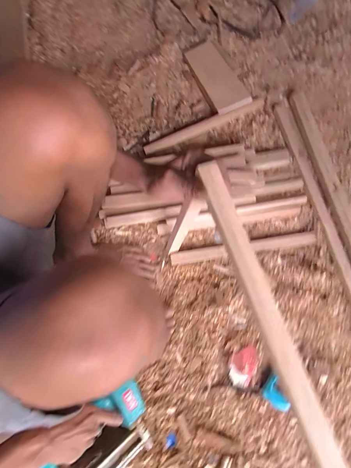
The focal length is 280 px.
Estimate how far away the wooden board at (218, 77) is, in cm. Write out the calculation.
Endpoints: (194, 46), (236, 108)
True size ≈ 21.0 cm
Size in pixels = sqrt((236 - 194)^2 + (108 - 46)^2) = 75 px
Depth = focal length * true size / size in pixels = 280 * 21.0 / 75 = 78.4 cm
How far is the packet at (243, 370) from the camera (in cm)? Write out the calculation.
Endpoints: (247, 345), (242, 389)
True size ≈ 9.0 cm
Size in pixels = sqrt((247 - 242)^2 + (389 - 345)^2) = 44 px
Depth = focal length * true size / size in pixels = 280 * 9.0 / 44 = 57.3 cm
